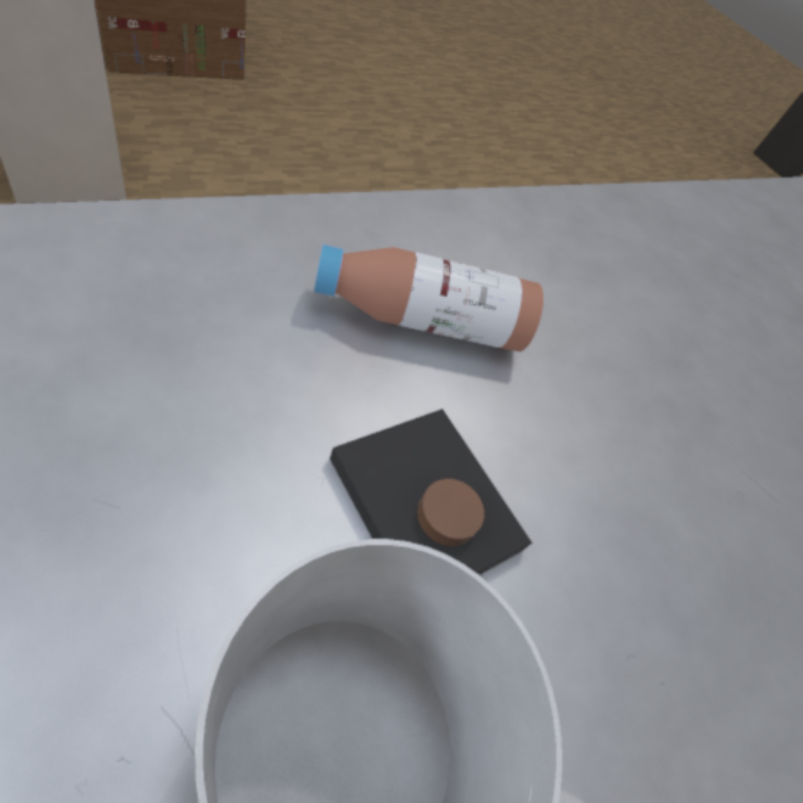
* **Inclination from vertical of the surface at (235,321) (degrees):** 90
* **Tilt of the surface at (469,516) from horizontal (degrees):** 0
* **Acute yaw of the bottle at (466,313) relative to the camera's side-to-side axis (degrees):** 3
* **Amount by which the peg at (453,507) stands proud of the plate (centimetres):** 1
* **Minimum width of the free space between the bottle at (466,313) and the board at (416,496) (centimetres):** 6
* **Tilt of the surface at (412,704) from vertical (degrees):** 90
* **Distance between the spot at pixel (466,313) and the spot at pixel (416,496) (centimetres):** 12
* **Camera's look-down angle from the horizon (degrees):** 51
